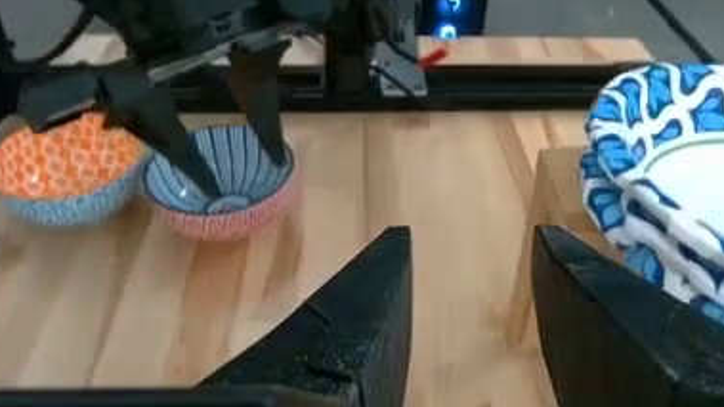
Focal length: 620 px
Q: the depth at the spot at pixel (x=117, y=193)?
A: 51.8 centimetres or so.
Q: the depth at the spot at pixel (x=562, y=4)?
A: 284.2 centimetres or so.
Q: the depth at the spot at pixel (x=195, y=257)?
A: 51.9 centimetres or so.
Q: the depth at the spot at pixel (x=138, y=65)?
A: 34.5 centimetres or so.
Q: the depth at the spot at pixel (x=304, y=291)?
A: 49.1 centimetres or so.
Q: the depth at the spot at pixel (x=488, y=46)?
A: 78.9 centimetres or so.
